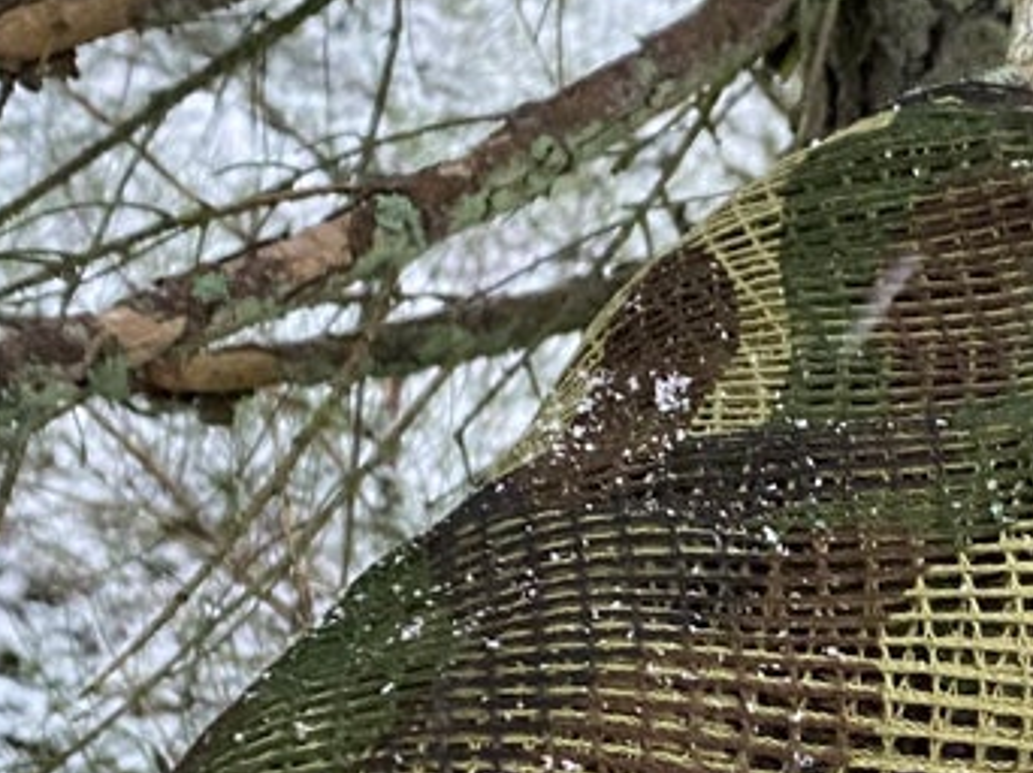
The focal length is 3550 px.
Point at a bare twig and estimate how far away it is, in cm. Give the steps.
Location: (388, 345)
Edges: (140, 388), (617, 285)
Size in pixels = sqrt((617 - 140)**2 + (388 - 285)**2) = 488 px
Physical size ~ 10.6 cm
Depth = focal length * physical size / size in pixels = 3550 * 10.6 / 488 = 77.1 cm
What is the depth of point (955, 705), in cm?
55.9
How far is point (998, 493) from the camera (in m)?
0.575
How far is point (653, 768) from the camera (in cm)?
53.9
